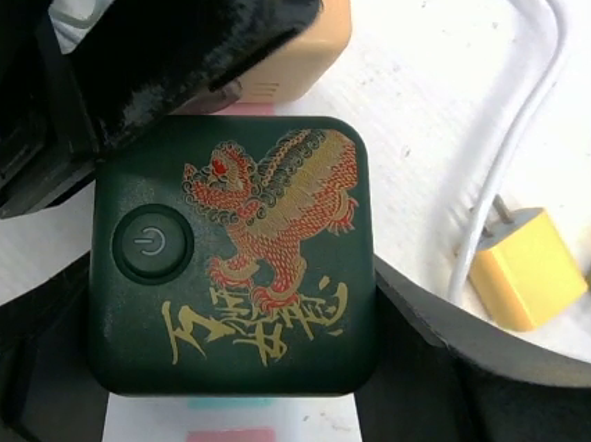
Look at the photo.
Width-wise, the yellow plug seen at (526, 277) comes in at 4.3 cm.
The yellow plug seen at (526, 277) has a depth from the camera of 23.8 cm.
